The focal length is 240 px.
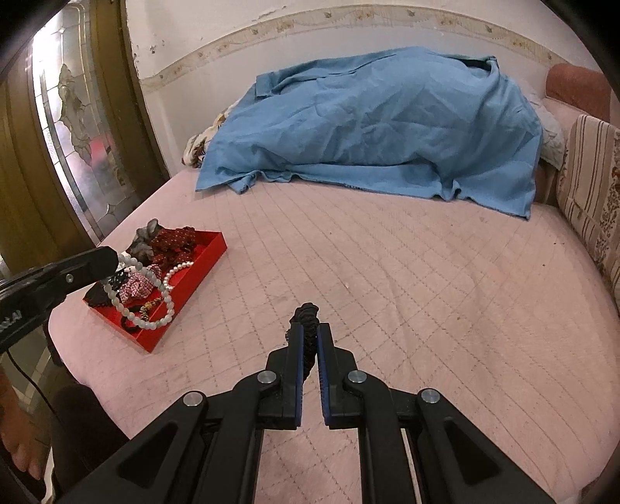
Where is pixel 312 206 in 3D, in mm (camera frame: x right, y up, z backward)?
(14, 129, -490)

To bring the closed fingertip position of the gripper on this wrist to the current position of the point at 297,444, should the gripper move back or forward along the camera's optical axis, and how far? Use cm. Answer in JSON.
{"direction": "forward", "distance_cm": 5.1}

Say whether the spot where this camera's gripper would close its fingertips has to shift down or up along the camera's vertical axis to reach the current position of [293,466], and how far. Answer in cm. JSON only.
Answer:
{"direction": "down", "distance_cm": 14.7}

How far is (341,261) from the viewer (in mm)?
361

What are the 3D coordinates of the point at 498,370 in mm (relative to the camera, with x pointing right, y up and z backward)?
(223, -118, -190)

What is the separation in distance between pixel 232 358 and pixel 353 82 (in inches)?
29.18

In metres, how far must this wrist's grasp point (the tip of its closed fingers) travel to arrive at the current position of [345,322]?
0.163

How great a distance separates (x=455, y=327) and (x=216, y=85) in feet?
3.955

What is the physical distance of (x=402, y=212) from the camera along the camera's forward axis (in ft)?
1.433

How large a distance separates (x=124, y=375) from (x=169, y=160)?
1259 mm

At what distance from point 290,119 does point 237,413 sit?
0.677m

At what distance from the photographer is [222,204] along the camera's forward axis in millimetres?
563

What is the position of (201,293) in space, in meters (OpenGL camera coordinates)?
(-0.164, -0.039, -0.347)

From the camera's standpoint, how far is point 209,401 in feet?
0.221

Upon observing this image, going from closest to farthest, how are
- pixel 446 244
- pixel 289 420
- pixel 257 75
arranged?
1. pixel 289 420
2. pixel 446 244
3. pixel 257 75

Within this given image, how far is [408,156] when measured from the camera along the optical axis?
1.582ft

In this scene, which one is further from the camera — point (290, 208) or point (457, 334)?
point (290, 208)

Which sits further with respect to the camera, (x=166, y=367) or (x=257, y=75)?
(x=257, y=75)

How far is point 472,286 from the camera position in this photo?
28.4 centimetres

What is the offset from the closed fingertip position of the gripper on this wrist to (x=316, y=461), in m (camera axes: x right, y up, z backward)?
(0.009, -0.140, -0.036)

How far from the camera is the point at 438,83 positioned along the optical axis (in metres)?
0.369

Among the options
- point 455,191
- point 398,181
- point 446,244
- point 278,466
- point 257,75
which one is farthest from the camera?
point 257,75

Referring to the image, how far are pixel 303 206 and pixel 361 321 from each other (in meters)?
0.303

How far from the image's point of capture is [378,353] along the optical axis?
245 mm

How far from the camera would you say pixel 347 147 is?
524mm

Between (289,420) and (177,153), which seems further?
(177,153)

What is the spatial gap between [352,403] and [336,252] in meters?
0.316
